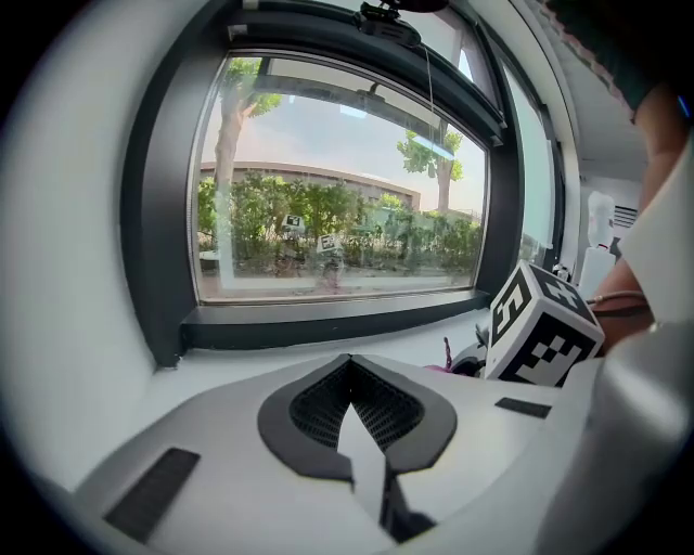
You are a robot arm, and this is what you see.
Measured from the camera, the spot at (470, 219) is 48.8 centimetres away.
Out of the spot at (230, 266) and the spot at (497, 218), the one further from the camera is the spot at (497, 218).
The image puts the spot at (466, 182) at a depth of 44.6 centimetres.
Of the two, the spot at (348, 210) and the spot at (381, 371), the one nearest the camera is the spot at (381, 371).
A straight line from the spot at (381, 371) to the spot at (497, 218) would be 69.3 centimetres long.
From where the picture was taken, the spot at (336, 191) is about 32.3 centimetres away.
The spot at (230, 266) and the spot at (466, 182) sit about 72.8 centimetres from each other.
